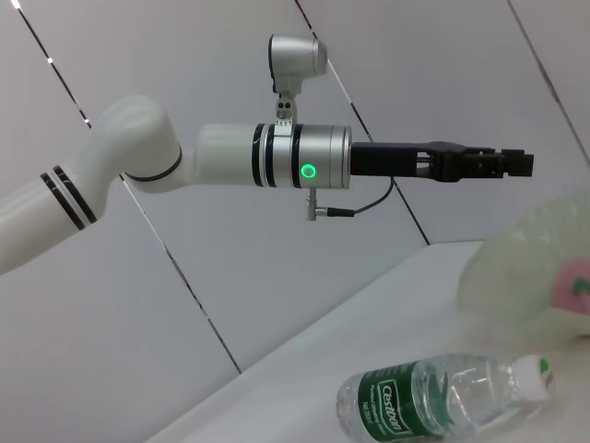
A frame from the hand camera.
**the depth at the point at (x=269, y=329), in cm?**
92.4 centimeters

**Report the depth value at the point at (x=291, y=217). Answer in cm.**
93.7 centimeters

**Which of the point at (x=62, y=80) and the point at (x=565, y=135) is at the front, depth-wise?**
The point at (x=565, y=135)

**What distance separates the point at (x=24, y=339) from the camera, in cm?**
80.7 centimeters

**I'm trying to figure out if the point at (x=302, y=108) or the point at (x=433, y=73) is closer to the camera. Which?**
The point at (x=433, y=73)

